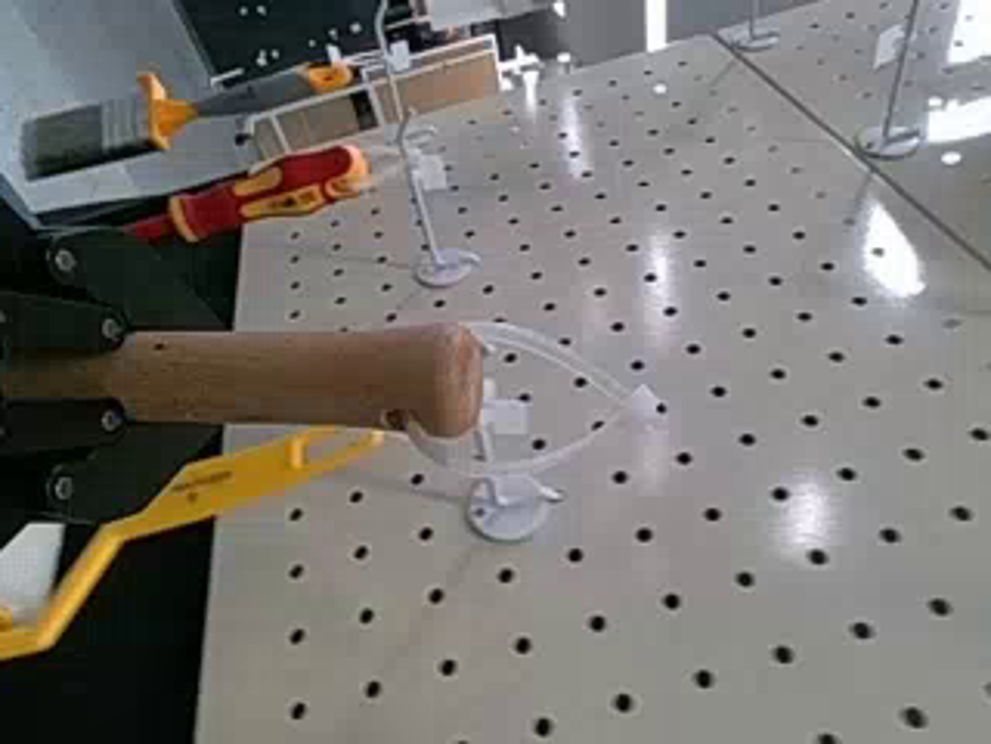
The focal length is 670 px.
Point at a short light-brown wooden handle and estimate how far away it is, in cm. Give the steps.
Position in the image: (209, 379)
Edges: (241, 333), (241, 420)
Size in the image = 420 - 333 = 87 px
True size ≈ 1.5 cm
Depth = focal length × true size / size in the image = 670 × 1.5 / 87 = 11.6 cm
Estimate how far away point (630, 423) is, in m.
0.307
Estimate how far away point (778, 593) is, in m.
0.244
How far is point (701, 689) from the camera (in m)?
0.228
